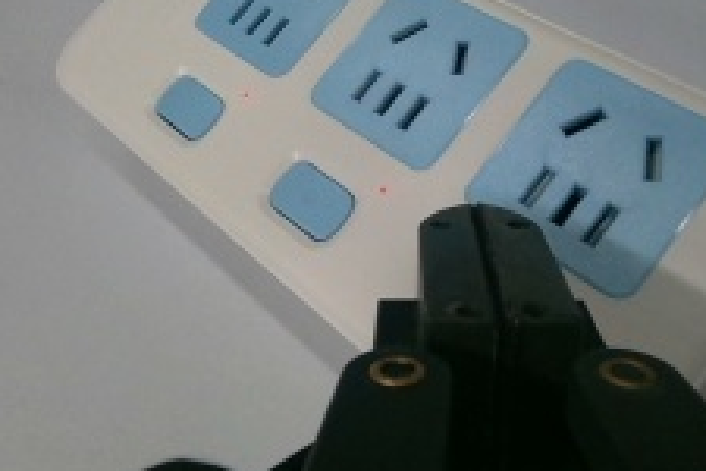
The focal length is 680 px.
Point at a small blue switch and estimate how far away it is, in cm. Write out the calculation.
Pixel: (309, 199)
Opposite edges: (295, 221), (329, 180)
Size in the image = sqrt((329 - 295)**2 + (221 - 180)**2) = 53 px
Physical size ~ 1.0 cm
Depth = focal length * physical size / size in the image = 680 * 1.0 / 53 = 12.8 cm
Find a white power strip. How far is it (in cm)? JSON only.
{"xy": [334, 92], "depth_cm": 13.9}
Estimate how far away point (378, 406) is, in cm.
6.4
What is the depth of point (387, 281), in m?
0.119
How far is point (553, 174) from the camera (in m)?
0.118
